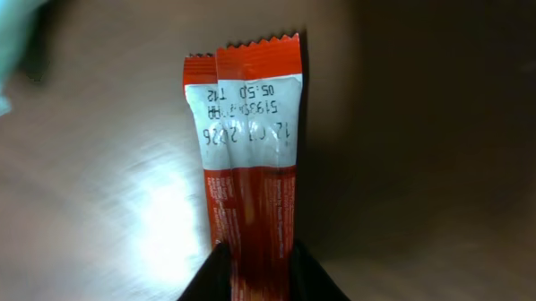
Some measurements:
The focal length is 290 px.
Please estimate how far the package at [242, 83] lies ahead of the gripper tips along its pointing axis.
Approximately 13 mm
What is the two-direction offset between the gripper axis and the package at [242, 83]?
Left by 3 mm, up by 56 mm
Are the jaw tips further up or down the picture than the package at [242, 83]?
Down
